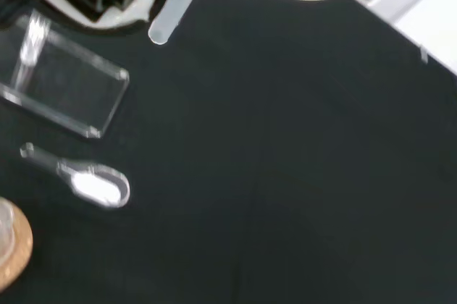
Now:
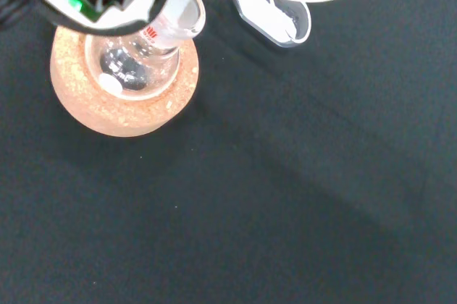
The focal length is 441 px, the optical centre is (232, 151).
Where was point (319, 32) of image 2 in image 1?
[141, 192]
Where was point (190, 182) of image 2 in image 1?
out of view
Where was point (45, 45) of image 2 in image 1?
out of view
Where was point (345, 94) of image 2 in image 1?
[164, 235]
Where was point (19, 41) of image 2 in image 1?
out of view
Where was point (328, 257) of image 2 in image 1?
out of view
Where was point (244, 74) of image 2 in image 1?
[78, 235]
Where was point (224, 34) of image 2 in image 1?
[61, 208]
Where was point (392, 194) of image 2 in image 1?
out of view
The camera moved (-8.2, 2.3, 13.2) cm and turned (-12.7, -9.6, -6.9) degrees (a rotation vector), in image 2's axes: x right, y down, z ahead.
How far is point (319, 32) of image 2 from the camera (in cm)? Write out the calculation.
Same point in image 1: (141, 192)
Lens distortion: small
Corrected for the turn = (141, 192) rotated by (12.7, 9.6, 6.9) degrees = (218, 87)
Parallax in x = 218 - 319 = -101 px
Pixels from centre = 218 - 232 = -14 px
Depth = (focal length × move right - pixels from centre × move ahead) / parallax = (441 × (-8.2) - (-14) × 13.2) / (-101) = (-3616.2 - (-184.8)) / (-101) = -3431.4 / (-101) = 34.0 cm
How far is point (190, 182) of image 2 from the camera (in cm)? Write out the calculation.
Same point in image 1: out of view, so can't triangulate
Depth ≈ 27.4 cm
